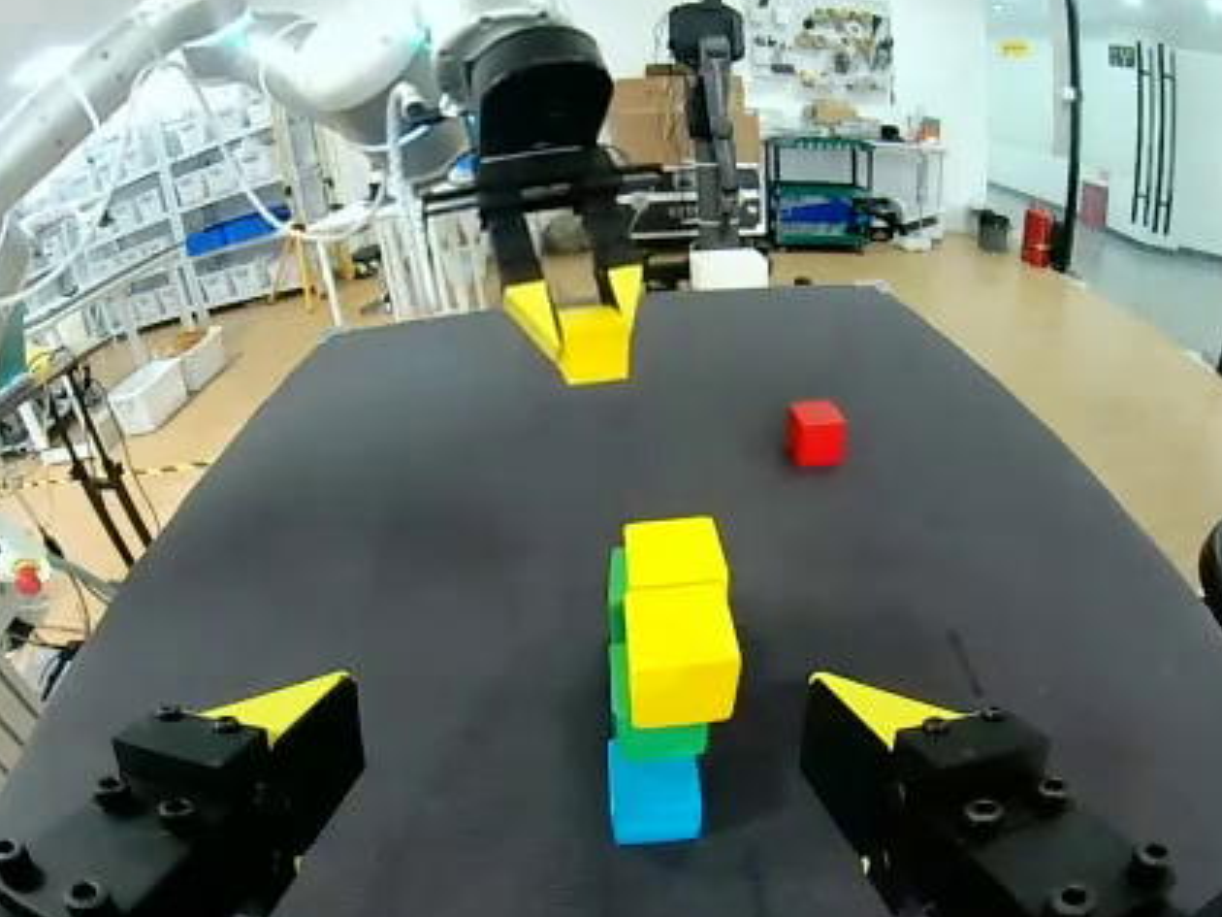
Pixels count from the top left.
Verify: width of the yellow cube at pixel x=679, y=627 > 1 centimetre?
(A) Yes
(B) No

(A) Yes

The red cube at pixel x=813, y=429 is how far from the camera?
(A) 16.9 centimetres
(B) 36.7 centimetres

(B) 36.7 centimetres

